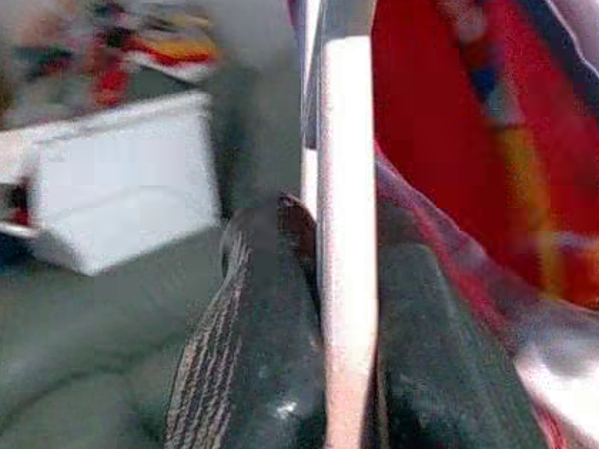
the point at (x=323, y=184) to the point at (x=372, y=233) straight line (mm) = 8
the point at (x=224, y=371) camera distance (mm) = 60
the point at (x=372, y=233) depth from viewpoint (mm) = 67
the point at (x=484, y=337) camera range (mm) = 65
camera range to the point at (x=323, y=184) (mm) = 67
the point at (x=224, y=371) / the point at (x=372, y=304) distance (mm) = 18
the point at (x=29, y=325) vs the point at (x=193, y=401) farther = point at (x=29, y=325)
